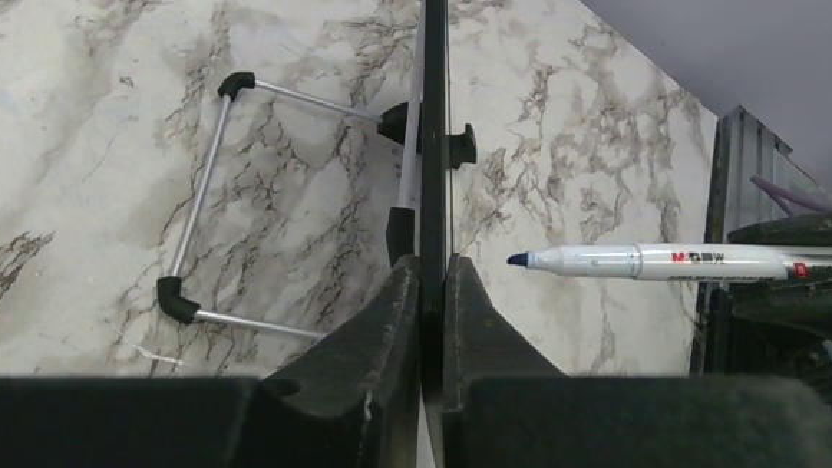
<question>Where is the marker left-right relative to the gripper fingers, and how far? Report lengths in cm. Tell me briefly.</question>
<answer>Best guess: 5.3 centimeters to the right.</answer>
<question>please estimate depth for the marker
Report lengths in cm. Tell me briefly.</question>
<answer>It's about 15.8 centimeters away.</answer>
